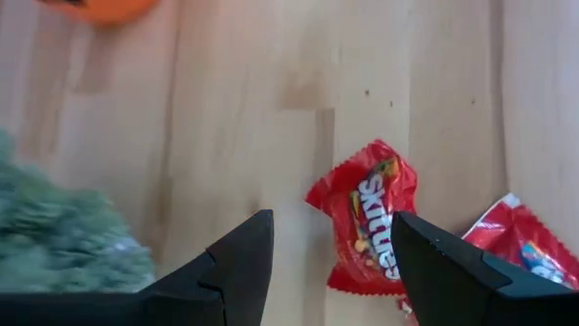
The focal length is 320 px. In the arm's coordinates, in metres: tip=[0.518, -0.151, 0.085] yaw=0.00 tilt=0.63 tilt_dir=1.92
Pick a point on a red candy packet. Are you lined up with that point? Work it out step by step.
Red candy packet: pixel (370, 230)
Where the gripper would land if it went straight down: (357, 234)
Gap right in the picture ≈ 0.006 m
Gap up in the picture ≈ 0.002 m
Picture right, in the arm's axes = (cos(yaw), sin(yaw)) = (cos(0.00), sin(0.00)) = (1.000, 0.000)
Picture up, in the arm's axes = (-sin(yaw), cos(yaw)) = (0.000, 1.000)
Move = gap right · picture right + gap up · picture up = 0.006 · (1.000, 0.000) + 0.002 · (0.000, 1.000) = (0.006, 0.002) m
New position = tip + move = (0.518, -0.151) + (0.006, 0.002) = (0.524, -0.149) m
Distance to move = √(0.006² + 0.002²) = 0.006 m
Lined up (within 0.02 m)? 0.006 < 0.02, so yes
